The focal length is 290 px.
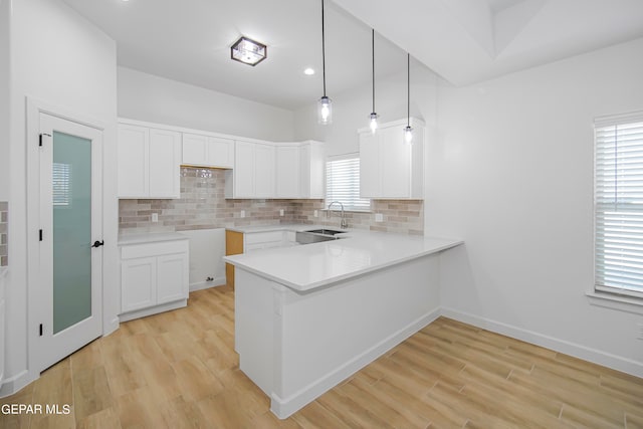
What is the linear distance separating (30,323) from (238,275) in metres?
1.59

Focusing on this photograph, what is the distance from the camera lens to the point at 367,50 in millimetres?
3283

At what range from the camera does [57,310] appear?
248 cm

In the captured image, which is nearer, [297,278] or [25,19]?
[297,278]

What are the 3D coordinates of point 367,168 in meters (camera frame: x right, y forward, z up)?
(0.59, 3.79, 0.60)

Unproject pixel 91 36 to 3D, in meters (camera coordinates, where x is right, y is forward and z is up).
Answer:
(-2.20, 2.81, 1.70)

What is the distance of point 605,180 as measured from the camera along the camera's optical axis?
2.47 m

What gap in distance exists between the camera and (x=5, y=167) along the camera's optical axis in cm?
209

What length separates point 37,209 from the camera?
228cm

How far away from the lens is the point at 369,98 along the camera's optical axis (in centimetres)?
421

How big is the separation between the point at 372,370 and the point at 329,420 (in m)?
0.66

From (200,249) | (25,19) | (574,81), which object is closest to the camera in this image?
(25,19)

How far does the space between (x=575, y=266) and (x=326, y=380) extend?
2395 mm

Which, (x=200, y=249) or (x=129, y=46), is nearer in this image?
(x=129, y=46)

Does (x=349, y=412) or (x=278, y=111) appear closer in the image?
(x=349, y=412)

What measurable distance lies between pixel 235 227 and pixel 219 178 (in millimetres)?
827

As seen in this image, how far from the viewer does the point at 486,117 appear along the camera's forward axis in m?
3.09

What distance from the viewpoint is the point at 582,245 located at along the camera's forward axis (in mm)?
2580

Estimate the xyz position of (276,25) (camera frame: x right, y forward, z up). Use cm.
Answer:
(-43, 281, 181)

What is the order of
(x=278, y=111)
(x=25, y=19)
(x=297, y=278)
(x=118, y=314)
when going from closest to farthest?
1. (x=297, y=278)
2. (x=25, y=19)
3. (x=118, y=314)
4. (x=278, y=111)

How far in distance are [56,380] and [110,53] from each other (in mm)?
3038

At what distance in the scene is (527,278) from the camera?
9.46ft

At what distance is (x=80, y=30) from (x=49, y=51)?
47 centimetres
